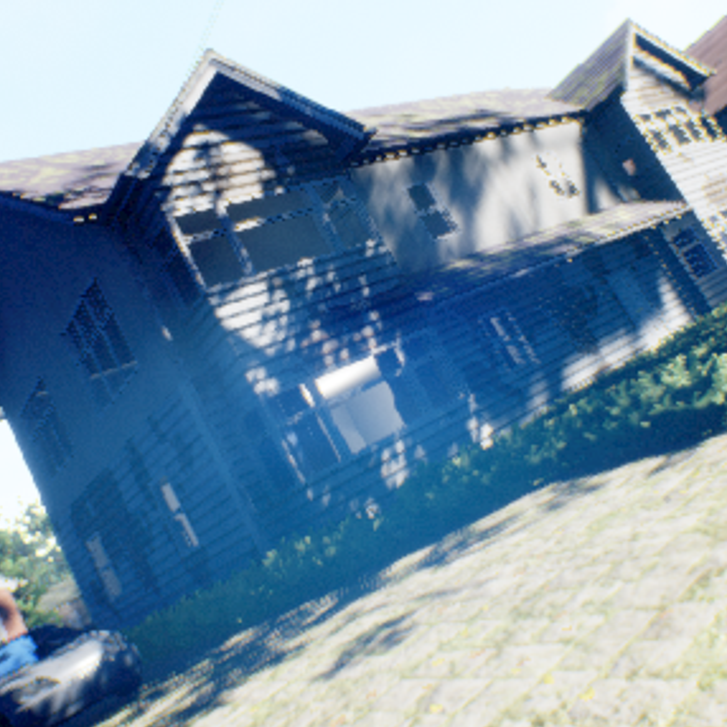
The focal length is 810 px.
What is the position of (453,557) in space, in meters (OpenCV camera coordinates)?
(0.92, 1.96, 8.58)

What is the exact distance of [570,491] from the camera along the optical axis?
9.08 m

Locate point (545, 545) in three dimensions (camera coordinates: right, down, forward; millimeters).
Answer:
(1605, 1580, 7409)

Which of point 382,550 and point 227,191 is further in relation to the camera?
point 227,191

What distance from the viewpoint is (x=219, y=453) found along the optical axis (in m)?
13.7

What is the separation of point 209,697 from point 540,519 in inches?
143

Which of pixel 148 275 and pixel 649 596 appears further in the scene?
pixel 148 275

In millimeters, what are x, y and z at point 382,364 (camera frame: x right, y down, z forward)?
(334, -37, 15189)

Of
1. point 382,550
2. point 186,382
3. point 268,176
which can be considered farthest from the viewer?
point 268,176

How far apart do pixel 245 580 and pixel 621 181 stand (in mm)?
16424

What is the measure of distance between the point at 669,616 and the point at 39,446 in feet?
63.3

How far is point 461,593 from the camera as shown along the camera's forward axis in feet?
23.5

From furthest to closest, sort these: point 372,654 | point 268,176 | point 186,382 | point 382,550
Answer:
point 268,176
point 186,382
point 382,550
point 372,654

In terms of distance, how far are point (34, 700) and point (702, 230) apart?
64.0ft

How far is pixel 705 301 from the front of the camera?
2297 centimetres

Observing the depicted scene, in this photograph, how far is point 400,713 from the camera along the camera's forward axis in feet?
17.0

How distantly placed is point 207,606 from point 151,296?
541 centimetres

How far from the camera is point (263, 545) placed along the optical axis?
529 inches

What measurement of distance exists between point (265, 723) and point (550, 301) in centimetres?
1492

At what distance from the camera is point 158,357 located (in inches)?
557

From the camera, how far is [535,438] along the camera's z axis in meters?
10.4

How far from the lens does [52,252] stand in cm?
1636

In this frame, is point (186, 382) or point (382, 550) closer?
point (382, 550)
